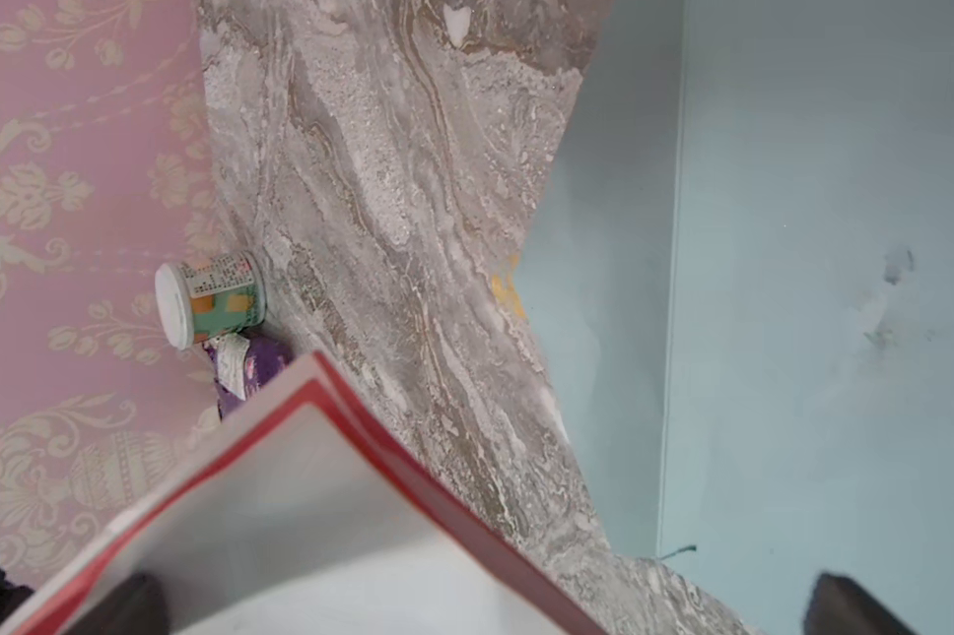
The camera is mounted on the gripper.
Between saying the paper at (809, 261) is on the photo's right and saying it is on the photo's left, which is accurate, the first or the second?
the first
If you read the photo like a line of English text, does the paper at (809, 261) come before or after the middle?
after
